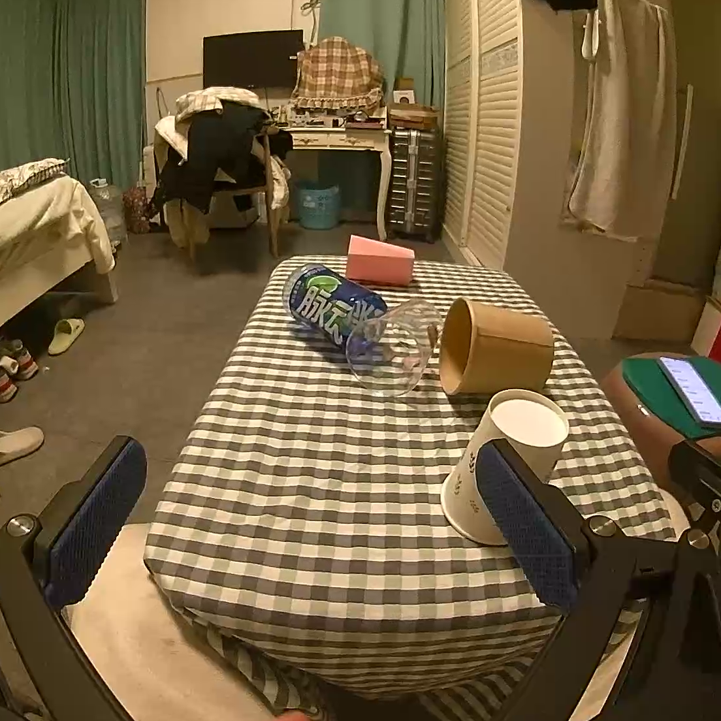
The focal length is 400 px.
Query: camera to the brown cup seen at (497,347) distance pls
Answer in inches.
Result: I'd estimate 11.7 inches.
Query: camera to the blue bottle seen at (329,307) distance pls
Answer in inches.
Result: I'd estimate 15.2 inches.
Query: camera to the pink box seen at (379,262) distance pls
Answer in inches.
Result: I'd estimate 21.4 inches.
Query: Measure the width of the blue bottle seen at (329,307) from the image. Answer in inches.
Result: Somewhere near 2.4 inches.
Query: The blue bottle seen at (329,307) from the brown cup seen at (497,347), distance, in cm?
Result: About 16.3 centimeters apart.
